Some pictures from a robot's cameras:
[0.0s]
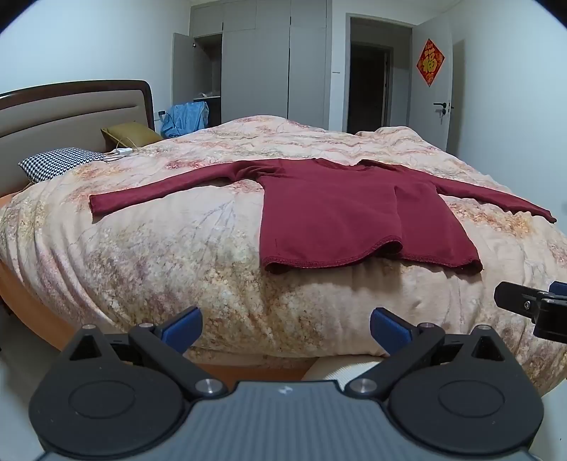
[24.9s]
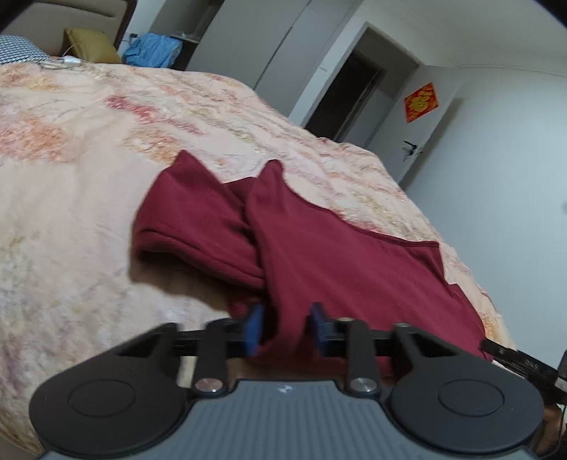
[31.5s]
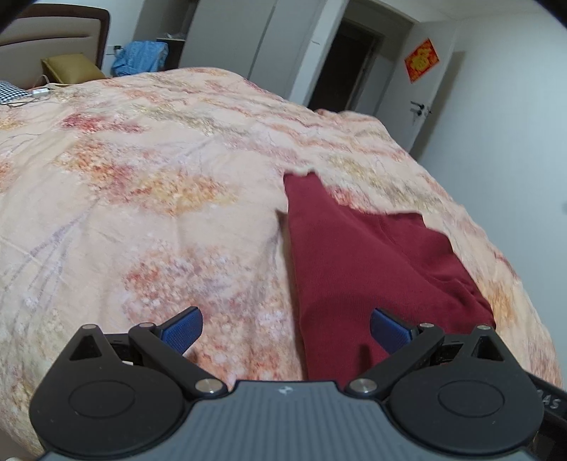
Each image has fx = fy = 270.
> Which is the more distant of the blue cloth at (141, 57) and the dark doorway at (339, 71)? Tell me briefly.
the dark doorway
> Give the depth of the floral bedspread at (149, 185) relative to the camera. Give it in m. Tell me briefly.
Close to 0.29 metres.
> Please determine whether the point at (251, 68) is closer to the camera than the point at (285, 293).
No
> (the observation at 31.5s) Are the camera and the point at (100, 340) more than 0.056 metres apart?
Yes
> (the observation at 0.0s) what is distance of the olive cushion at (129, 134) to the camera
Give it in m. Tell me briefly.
Maybe 1.47 metres.
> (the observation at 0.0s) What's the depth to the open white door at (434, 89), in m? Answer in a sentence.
The open white door at (434, 89) sits about 1.99 metres away.
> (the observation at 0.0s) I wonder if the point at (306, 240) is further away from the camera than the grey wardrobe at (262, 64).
No
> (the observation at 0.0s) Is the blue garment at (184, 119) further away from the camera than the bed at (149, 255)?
Yes
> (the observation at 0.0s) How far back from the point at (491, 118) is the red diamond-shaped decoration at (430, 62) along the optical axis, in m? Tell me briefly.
By about 0.34 metres.
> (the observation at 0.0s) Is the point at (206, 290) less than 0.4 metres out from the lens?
Yes
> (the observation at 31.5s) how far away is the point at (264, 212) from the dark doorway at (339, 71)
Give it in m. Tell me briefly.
Somewhere around 4.18 metres.
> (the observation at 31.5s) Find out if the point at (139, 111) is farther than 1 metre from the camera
No
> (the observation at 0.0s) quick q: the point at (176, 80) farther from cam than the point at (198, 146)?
Yes
